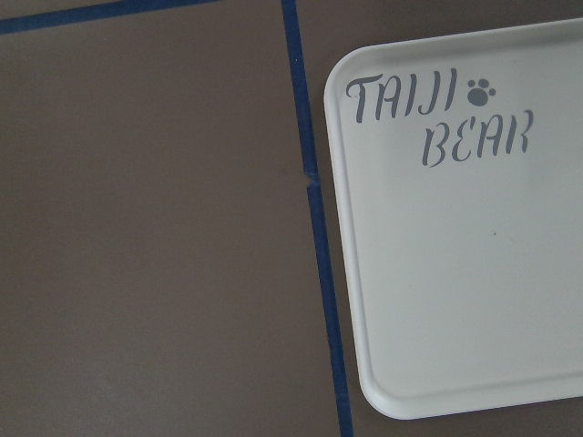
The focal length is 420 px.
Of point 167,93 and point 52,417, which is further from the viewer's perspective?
point 52,417

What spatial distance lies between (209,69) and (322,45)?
0.082 meters

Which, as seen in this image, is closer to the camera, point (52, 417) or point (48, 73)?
point (48, 73)

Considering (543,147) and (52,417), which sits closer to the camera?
(543,147)

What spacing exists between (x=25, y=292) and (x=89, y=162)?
11.0cm

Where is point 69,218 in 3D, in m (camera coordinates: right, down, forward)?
(-0.163, -0.002, 0.311)

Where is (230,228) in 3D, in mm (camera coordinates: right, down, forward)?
(-45, 6, 311)

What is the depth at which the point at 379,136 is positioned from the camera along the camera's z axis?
30.2 cm

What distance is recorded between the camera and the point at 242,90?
301 mm

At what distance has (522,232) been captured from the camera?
1.013ft

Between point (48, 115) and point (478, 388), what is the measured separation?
37.5cm

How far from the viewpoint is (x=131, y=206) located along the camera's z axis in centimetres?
31.0

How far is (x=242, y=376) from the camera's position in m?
0.321

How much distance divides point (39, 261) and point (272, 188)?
0.182m

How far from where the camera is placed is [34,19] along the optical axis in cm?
29.7

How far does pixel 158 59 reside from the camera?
0.982 feet

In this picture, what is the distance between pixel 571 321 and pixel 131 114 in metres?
0.357

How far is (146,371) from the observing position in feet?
1.054

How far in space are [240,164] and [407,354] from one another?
7.40 inches

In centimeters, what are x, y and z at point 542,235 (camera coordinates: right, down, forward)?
(18.3, 1.1, 30.9)

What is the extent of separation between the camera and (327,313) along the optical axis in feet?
1.038
